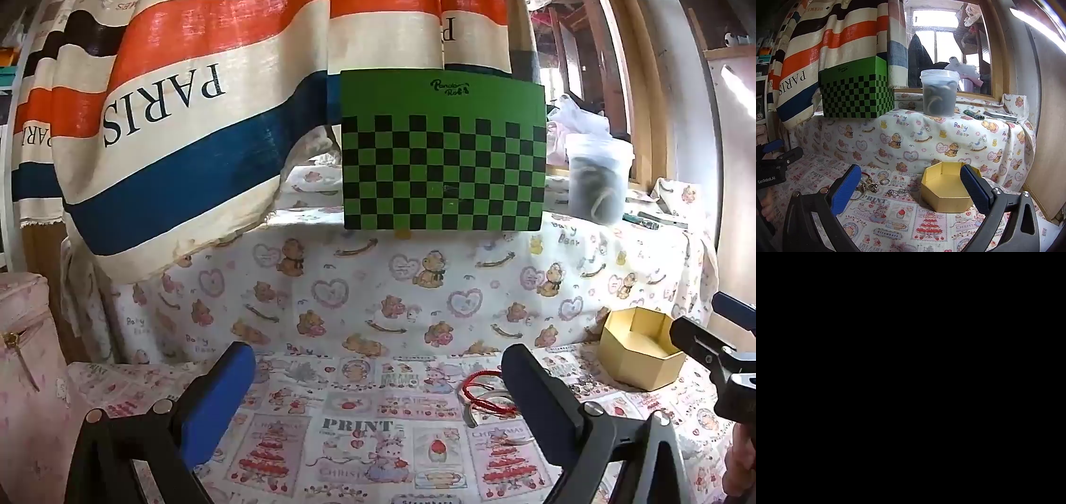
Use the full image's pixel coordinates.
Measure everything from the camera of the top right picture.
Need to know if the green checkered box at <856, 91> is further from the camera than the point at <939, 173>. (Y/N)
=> N
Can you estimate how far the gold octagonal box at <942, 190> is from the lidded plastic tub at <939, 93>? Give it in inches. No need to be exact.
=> That's roughly 8 inches.
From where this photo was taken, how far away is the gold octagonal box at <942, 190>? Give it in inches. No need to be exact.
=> 9 inches or so.
